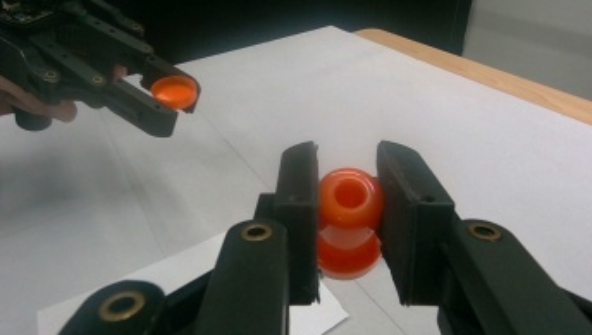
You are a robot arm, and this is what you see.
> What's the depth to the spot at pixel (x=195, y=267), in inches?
About 9.8in
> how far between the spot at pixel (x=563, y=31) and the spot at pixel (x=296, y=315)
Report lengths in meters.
About 1.645m
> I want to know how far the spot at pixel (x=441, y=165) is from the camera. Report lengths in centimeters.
About 31.5cm
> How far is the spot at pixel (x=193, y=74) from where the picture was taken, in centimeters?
About 49.9cm
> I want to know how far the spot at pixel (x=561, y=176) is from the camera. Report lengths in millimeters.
About 294mm
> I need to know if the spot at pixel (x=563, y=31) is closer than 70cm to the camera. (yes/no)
No
